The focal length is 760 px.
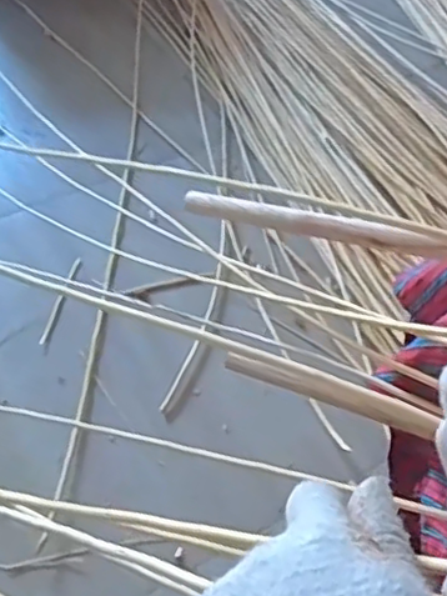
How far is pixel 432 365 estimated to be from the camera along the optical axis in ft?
1.750

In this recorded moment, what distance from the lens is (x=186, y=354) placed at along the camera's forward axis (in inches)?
37.46

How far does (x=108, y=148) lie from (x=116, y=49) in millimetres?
257

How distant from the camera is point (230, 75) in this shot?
126.4 centimetres

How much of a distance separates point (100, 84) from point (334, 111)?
0.407 metres

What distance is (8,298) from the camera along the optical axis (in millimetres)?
1025

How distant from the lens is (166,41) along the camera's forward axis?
137.8 centimetres

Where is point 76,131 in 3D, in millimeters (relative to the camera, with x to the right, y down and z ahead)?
(-228, -261, 1218)

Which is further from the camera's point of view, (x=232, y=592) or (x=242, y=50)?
(x=242, y=50)

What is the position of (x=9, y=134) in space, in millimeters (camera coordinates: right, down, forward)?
(-335, -259, 1237)

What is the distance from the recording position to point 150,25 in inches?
55.62

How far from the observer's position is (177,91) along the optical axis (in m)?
1.298

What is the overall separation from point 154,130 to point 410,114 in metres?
0.405

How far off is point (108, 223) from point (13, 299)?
0.162m

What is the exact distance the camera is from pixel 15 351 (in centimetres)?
96.6

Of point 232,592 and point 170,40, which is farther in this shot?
point 170,40

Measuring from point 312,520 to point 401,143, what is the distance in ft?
2.972

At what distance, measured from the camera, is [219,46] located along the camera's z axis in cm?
130.9

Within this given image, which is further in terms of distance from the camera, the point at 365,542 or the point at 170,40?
the point at 170,40

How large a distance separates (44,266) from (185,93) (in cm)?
42.5

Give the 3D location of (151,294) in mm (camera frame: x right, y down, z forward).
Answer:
(-94, -5, 1027)
